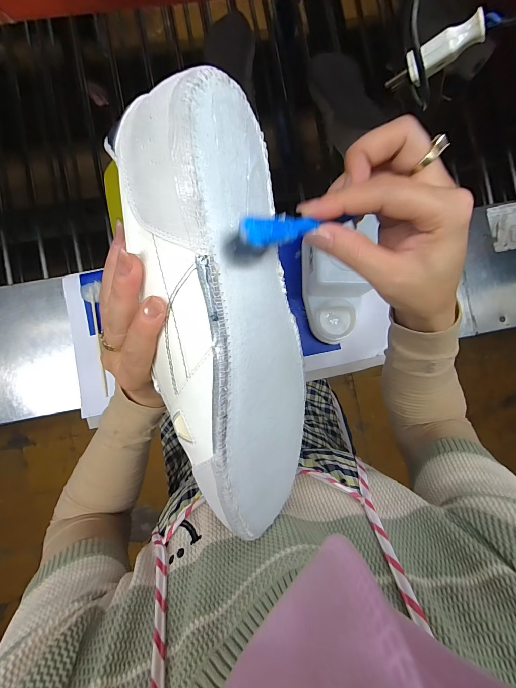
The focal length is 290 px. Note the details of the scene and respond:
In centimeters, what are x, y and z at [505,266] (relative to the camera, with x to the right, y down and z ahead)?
(47.7, -15.0, 55.9)

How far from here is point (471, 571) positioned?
17.6cm

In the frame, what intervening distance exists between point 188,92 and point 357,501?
282mm

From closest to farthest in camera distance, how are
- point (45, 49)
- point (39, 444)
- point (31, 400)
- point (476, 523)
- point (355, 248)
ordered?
point (355, 248) → point (476, 523) → point (31, 400) → point (45, 49) → point (39, 444)

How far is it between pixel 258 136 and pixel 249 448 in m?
0.179

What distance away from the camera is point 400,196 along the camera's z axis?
0.511ft

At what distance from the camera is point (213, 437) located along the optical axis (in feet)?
0.514

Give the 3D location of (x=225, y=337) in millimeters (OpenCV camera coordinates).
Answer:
(-17, -3, 155)

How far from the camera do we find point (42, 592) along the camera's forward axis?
0.225m

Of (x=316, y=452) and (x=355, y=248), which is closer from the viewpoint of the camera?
(x=355, y=248)

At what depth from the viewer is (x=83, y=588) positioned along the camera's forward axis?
225mm

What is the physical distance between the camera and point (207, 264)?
144 millimetres

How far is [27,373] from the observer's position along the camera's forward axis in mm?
509

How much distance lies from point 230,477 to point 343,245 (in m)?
0.150

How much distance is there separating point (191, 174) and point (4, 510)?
171.5 cm

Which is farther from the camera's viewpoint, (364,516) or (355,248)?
(364,516)

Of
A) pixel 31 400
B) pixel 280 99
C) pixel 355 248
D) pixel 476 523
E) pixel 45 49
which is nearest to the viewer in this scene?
pixel 355 248

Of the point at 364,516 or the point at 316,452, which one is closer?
the point at 364,516

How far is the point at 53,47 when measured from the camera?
57.5 cm

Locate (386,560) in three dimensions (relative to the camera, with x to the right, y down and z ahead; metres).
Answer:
(0.083, 0.141, 0.189)

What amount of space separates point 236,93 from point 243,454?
0.191 metres

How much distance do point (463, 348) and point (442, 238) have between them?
1339 mm

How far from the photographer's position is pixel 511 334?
4.251ft
